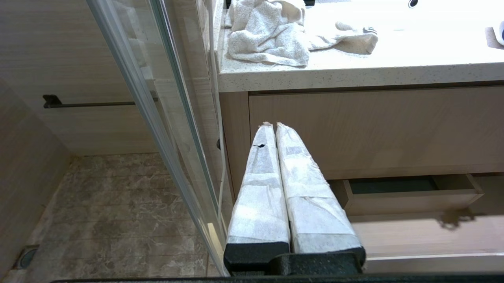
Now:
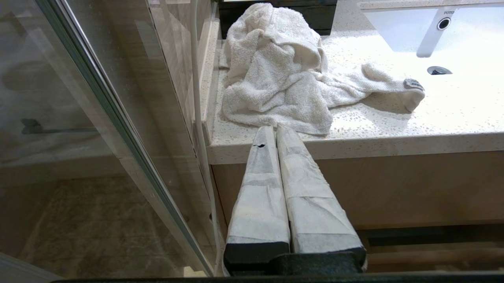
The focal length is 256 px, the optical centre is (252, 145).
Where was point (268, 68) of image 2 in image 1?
[262, 20]
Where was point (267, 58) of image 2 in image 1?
[262, 13]
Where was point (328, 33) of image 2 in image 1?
[313, 5]
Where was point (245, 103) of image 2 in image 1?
[245, 44]
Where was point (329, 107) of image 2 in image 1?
[309, 50]
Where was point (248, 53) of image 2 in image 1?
[247, 10]
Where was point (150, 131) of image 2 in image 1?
[180, 49]
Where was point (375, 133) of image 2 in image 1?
[342, 66]
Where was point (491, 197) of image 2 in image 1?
[446, 139]
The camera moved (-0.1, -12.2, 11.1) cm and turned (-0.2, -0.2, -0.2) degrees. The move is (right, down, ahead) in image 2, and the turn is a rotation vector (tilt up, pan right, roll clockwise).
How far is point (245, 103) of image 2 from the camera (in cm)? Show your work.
Match in image 1: (245, 44)
Lens distortion: small
Without the rotation = (245, 44) rotated by (0.2, 0.2, 0.2) degrees = (246, 43)
Shift in y = 43 − 103 = -60 px
Pixels from centre = 43 − 145 = -102 px
Depth = (focal length × move down − pixels from centre × move ahead) ÷ shift = (256 × (-12.2) − (-102) × 11.1) ÷ (-60) = (-3123.2 − (-1132.2)) ÷ (-60) = -1991 ÷ (-60) = 33.2 cm
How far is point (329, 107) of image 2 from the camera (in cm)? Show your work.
Match in image 1: (309, 50)
Lens distortion: small
Without the rotation = (309, 50) rotated by (0.2, 0.2, 0.2) degrees = (310, 49)
Shift in y = 49 − 107 = -58 px
Pixels from centre = 49 − 145 = -96 px
Depth = (focal length × move down − pixels from centre × move ahead) ÷ shift = (256 × (-12.2) − (-96) × 11.1) ÷ (-58) = (-3123.2 − (-1065.6)) ÷ (-58) = -2057.6 ÷ (-58) = 35.5 cm
